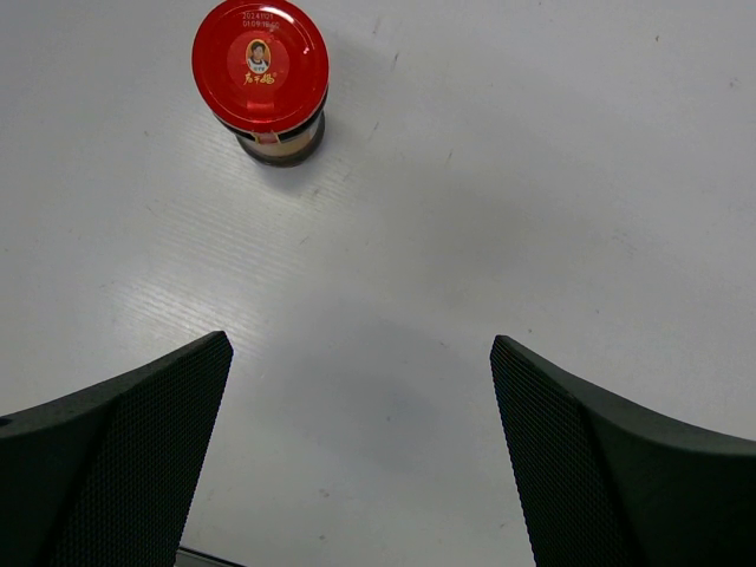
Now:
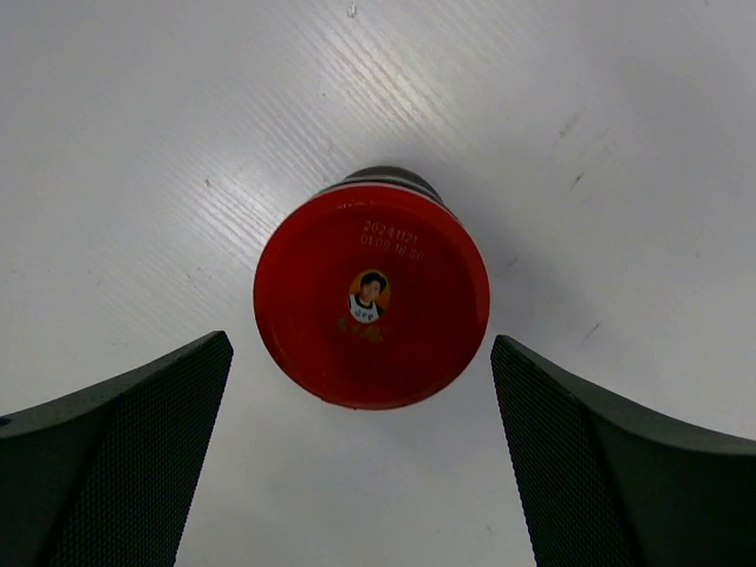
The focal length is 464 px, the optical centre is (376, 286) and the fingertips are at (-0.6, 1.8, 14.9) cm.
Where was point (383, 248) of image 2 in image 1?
[257, 26]
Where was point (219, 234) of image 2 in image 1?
[164, 169]
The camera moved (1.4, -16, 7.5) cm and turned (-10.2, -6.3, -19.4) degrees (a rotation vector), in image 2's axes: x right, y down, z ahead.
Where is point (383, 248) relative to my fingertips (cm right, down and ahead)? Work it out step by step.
In image 1: (257, 26)
Lens distortion: small
Without the rotation = (257, 26) rotated by (10.2, 6.3, 19.4) degrees = (415, -111)
Disparity in y = -111 − 248 = -359 px
Pixels from centre = -111 − 286 = -397 px
Depth = (focal length × move down − pixels from centre × move ahead) / disparity = (464 × (-16) − (-397) × 7.5) / (-359) = (-7424 − (-2977.5)) / (-359) = -4446.5 / (-359) = 12.4 cm
Right of the camera = (x − centre x) × depth / focal length = (383 − 376) × 12.4 / 464 = 0.2 cm
Down from the camera = (y − centre y) × depth / focal length = (248 − 286) × 12.4 / 464 = -1.0 cm
From the fingertips = (right, down, depth) − fingertips = (0.2, -1.0, 12.4) − (-0.6, 1.8, 14.9) = (0.8, -2.8, -2.5) cm
Between the fingers? no
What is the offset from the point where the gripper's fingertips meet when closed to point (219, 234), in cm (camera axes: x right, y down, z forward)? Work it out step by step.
In image 1: (164, 169)
Lens distortion: small
Without the rotation = (164, 169) rotated by (10.2, 6.3, 19.4) degrees = (275, 25)
Disparity in y = 25 − 234 = -209 px
Pixels from centre = 25 − 286 = -261 px
Depth = (focal length × move down − pixels from centre × move ahead) / disparity = (464 × (-16) − (-261) × 7.5) / (-209) = (-7424 − (-1957.5)) / (-209) = -5466.5 / (-209) = 26.2 cm
Right of the camera = (x − centre x) × depth / focal length = (219 − 376) × 26.2 / 464 = -8.9 cm
Down from the camera = (y − centre y) × depth / focal length = (234 − 286) × 26.2 / 464 = -2.9 cm
From the fingertips = (right, down, depth) − fingertips = (-8.9, -2.9, 26.2) − (-0.6, 1.8, 14.9) = (-8.3, -4.7, 11.3) cm
Between the fingers? no
